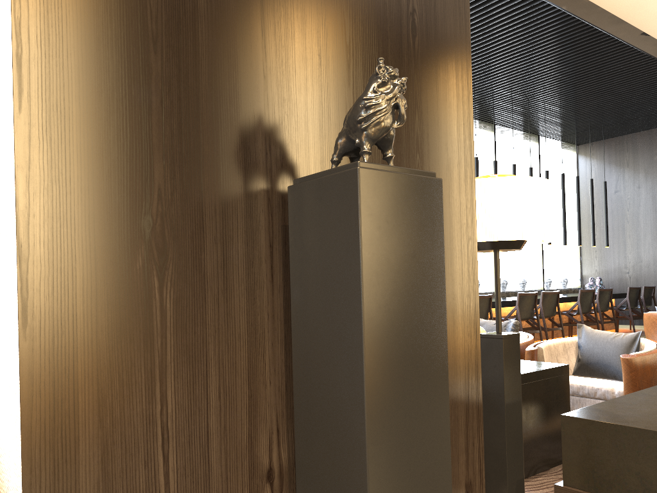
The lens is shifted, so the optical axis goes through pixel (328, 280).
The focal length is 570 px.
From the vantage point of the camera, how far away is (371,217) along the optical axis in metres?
1.08

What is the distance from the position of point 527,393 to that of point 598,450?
1.01 metres

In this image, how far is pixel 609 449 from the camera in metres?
1.80

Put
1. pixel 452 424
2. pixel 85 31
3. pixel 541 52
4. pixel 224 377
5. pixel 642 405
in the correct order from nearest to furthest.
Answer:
1. pixel 85 31
2. pixel 224 377
3. pixel 452 424
4. pixel 642 405
5. pixel 541 52

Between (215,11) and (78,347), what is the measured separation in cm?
75

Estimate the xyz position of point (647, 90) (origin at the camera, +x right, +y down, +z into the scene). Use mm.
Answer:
(5079, -3017, 9056)

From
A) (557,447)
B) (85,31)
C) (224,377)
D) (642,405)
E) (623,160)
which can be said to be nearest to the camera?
(85,31)

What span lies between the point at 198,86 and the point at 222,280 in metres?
0.41

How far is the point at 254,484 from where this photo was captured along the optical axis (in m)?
1.24

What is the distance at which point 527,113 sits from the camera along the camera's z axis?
1005cm

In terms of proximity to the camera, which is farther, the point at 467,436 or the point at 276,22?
the point at 467,436

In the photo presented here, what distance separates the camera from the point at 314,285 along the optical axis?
1182 mm

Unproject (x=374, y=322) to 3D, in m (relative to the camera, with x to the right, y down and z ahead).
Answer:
(0.09, 0.08, 1.08)

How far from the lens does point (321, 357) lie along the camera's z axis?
1.17 metres

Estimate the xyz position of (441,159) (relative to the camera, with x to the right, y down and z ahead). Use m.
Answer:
(0.33, -0.35, 1.66)

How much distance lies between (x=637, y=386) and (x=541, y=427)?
26.1 inches

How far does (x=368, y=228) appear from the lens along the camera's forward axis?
108 centimetres

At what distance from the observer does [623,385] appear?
10.4 feet

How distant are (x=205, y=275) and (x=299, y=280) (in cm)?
20

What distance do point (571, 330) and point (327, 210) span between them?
30.0 ft

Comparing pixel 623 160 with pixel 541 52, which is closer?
pixel 541 52

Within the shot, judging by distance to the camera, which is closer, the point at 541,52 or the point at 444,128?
the point at 444,128

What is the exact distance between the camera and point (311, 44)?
4.50ft
